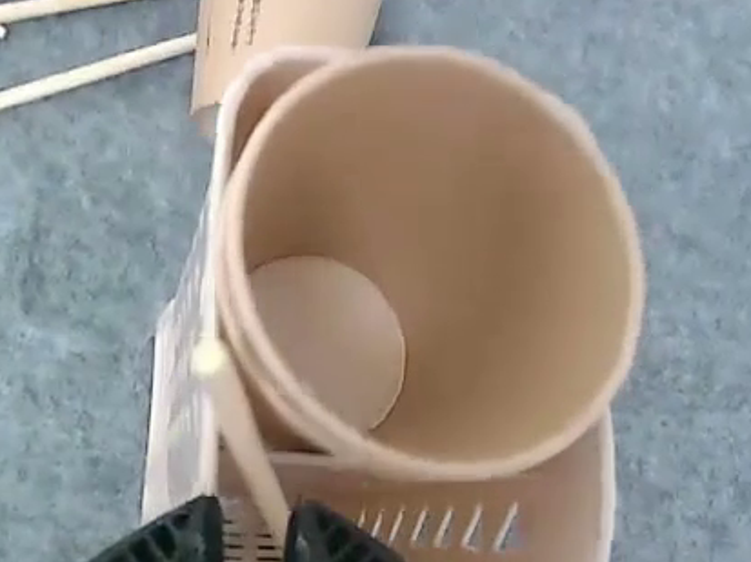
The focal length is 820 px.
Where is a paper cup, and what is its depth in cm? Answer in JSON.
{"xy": [500, 268], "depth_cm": 18.1}
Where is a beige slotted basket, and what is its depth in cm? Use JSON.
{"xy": [530, 535], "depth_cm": 17.2}
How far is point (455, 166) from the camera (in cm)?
17.2
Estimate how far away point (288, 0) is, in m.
0.262
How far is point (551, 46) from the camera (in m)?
0.355
